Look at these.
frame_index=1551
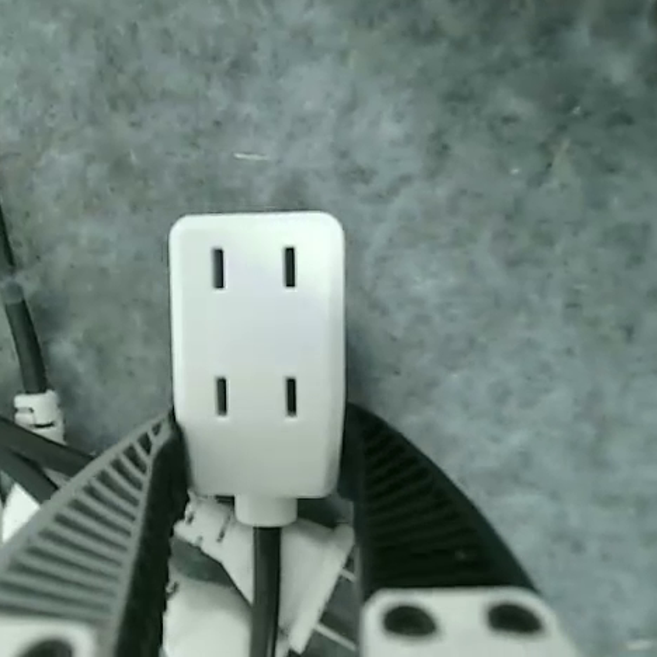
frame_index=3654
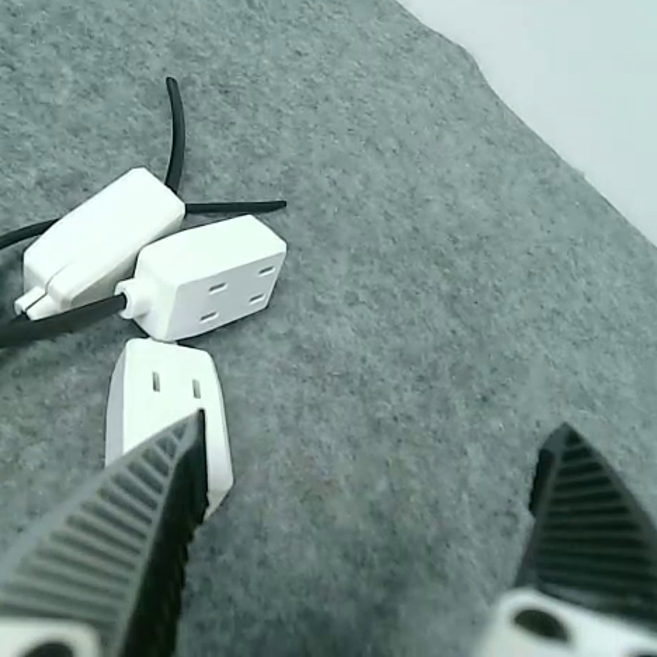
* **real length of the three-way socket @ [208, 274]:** 0.053 m
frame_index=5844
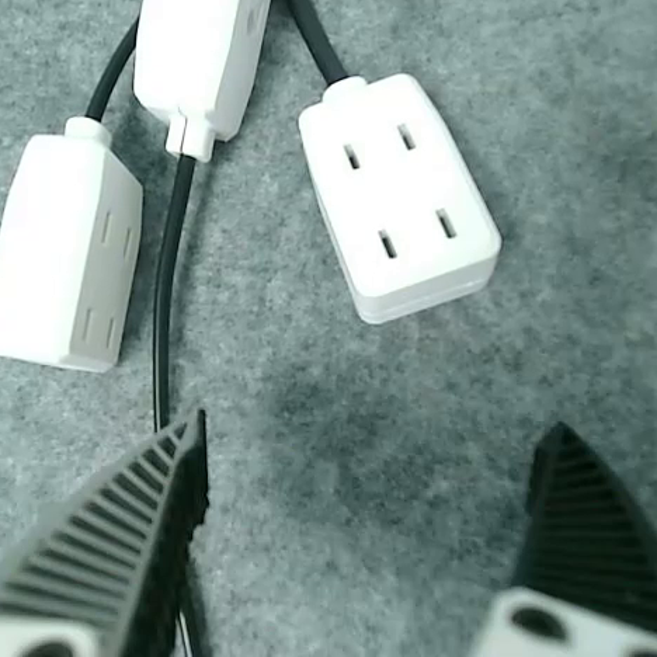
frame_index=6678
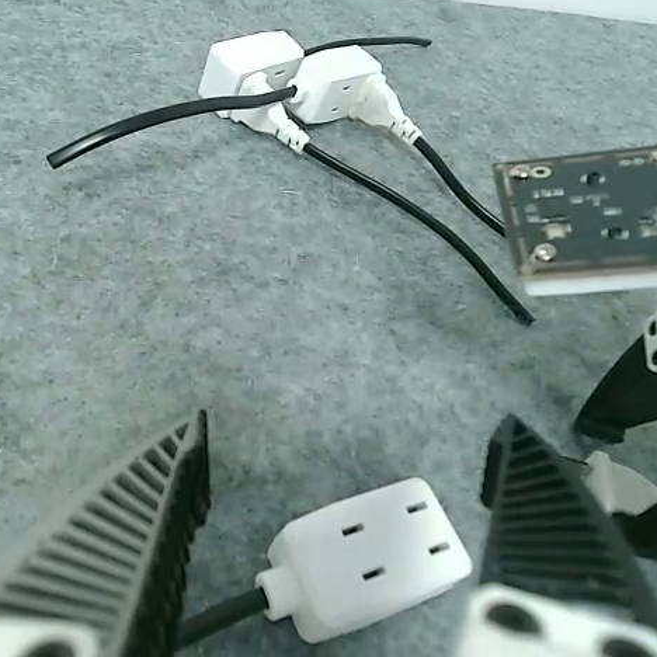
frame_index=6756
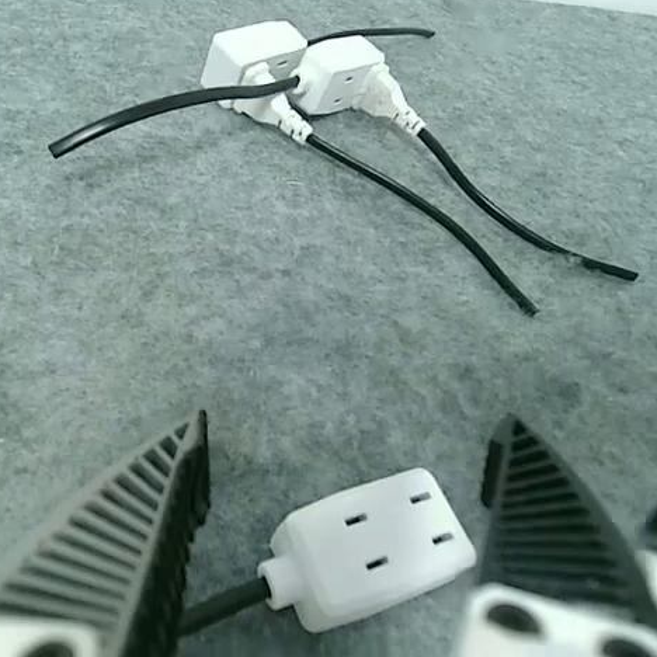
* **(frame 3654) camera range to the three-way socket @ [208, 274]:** 0.183 m
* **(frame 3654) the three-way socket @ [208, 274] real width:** 0.032 m
